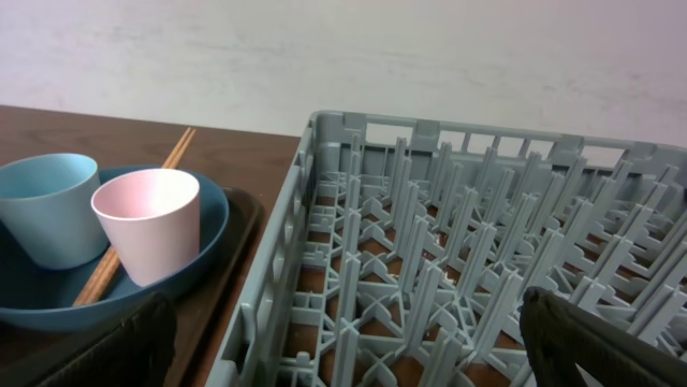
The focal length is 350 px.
### Which way should the camera pan to push the light blue cup @ (48,182) further from the centre of the view, left or right?
Right.

### If air were blown at the large round blue plate @ (39,290) from the photo's middle outward, which way would the large round blue plate @ (39,290) be pushed, left or right?
Left.

### Would the part of the large round blue plate @ (39,290) be in the half of this photo touching the neighbouring image if the neighbour went on the right?
No.

